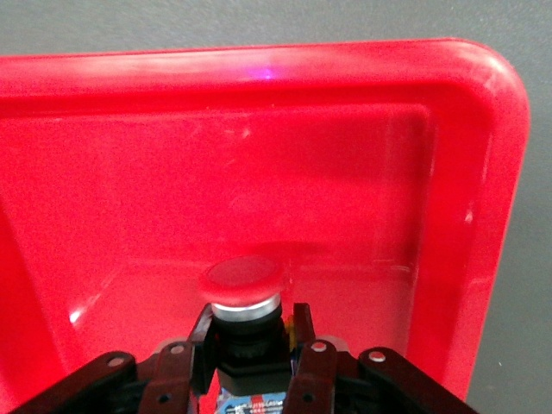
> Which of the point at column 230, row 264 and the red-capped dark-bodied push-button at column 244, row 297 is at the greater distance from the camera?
the point at column 230, row 264
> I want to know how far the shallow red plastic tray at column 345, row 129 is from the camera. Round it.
15 centimeters
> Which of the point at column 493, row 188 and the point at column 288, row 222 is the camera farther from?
the point at column 288, row 222
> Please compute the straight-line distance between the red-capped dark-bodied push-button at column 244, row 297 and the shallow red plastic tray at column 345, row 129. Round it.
9 centimeters
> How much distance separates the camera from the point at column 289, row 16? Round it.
14 centimeters
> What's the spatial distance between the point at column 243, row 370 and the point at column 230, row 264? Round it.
4 centimeters
